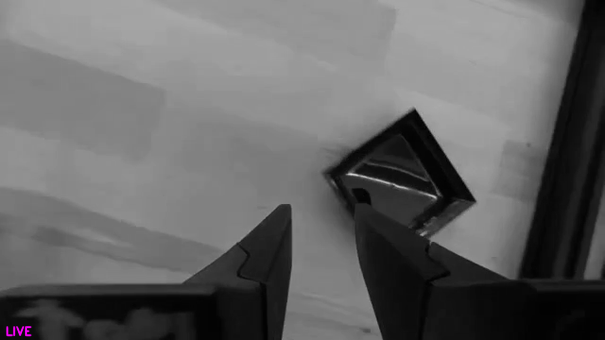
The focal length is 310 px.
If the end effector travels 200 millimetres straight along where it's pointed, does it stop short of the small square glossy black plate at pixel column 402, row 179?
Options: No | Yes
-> No
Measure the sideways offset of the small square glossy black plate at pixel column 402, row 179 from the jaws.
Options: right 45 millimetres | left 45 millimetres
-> right 45 millimetres
